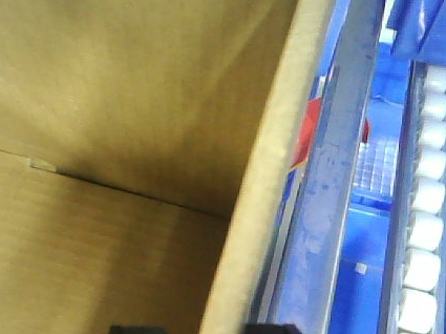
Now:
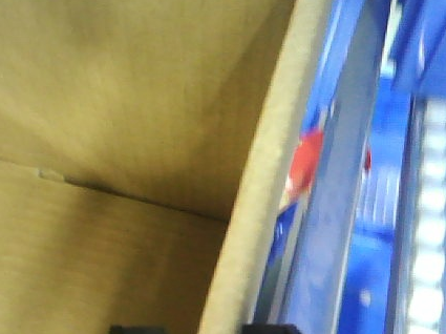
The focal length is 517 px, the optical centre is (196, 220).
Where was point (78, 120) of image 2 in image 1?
[67, 86]
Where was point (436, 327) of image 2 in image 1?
[432, 295]
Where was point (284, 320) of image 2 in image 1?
[281, 290]
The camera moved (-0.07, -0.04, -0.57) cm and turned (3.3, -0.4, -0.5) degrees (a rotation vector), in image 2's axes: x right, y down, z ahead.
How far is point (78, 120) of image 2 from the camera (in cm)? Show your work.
In image 1: (67, 86)
Lens distortion: small
Without the rotation = (67, 86) rotated by (-3.3, 0.4, 0.5) degrees = (74, 116)
Shift in x = 74 - 78 = -4 px, too small to triangulate
Depth ~ 26.5 cm
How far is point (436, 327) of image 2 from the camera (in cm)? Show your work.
In image 1: (432, 295)
Lens distortion: small
Without the rotation = (432, 295) rotated by (-3.3, 0.4, 0.5) degrees = (438, 328)
Shift in x = 438 - 436 = 2 px, too small to triangulate
Depth ~ 39.5 cm
